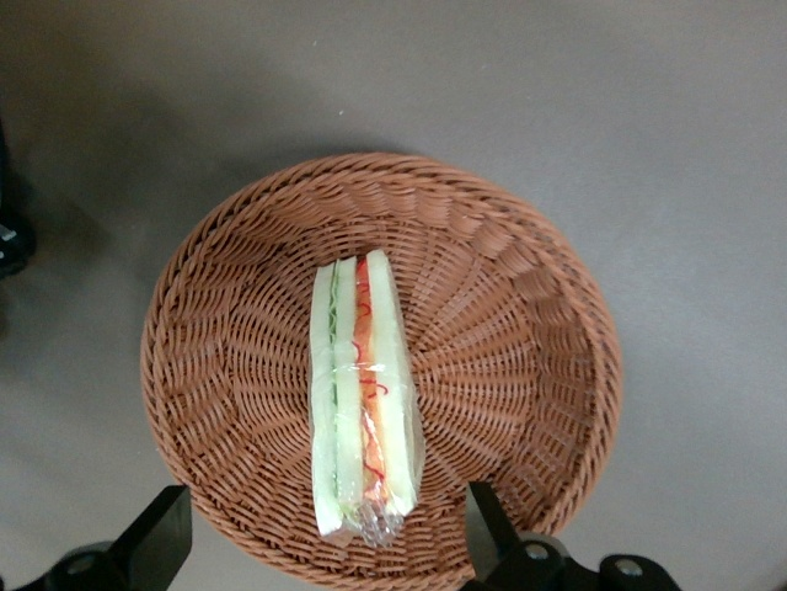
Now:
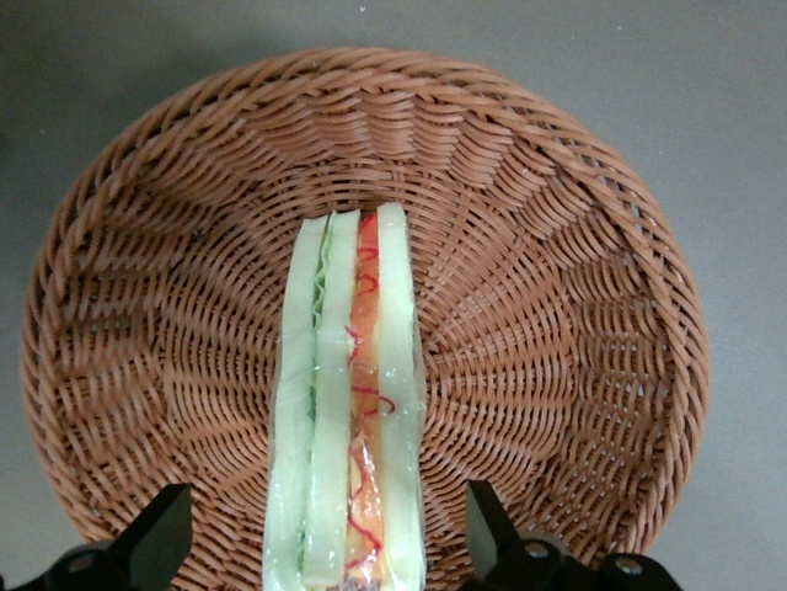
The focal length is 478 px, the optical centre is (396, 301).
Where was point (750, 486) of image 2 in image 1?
[695, 429]
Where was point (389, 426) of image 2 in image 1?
[384, 403]
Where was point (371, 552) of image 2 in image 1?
[378, 481]
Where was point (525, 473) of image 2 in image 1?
[509, 434]
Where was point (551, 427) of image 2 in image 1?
[523, 397]
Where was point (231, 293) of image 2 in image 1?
[274, 324]
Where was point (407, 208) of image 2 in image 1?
[390, 250]
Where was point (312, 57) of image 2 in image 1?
[309, 166]
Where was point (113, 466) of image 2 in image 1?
[208, 455]
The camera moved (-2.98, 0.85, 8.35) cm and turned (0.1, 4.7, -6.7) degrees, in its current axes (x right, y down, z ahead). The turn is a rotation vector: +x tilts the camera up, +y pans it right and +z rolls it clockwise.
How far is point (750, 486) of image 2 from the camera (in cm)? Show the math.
In image 1: (695, 429)
Lens distortion: small
With the camera's turn undone = (695, 429) rotated by (-0.1, -4.7, 6.7) degrees = (627, 454)
Disparity in x = 627 - 750 = -123 px
Pixels from centre = 627 - 396 = 231 px
Depth = (focal length * move right - pixels from centre * move ahead) / disparity = (478 * (-2.98) - 231 * 8.35) / (-123) = (-1424.44 - 1928.85) / (-123) = -3353.29 / (-123) = 27.3 cm
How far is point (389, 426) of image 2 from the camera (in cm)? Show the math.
In image 1: (384, 403)
Lens distortion: small
With the camera's turn undone = (384, 403) rotated by (-0.1, -4.7, 6.7) degrees = (333, 400)
Disparity in x = 333 - 389 = -56 px
Pixels from centre = 333 - 396 = -63 px
Depth = (focal length * move right - pixels from centre * move ahead) / disparity = (478 * (-2.98) - (-63) * 8.35) / (-56) = (-1424.44 - (-526.05)) / (-56) = -898.39 / (-56) = 16.0 cm
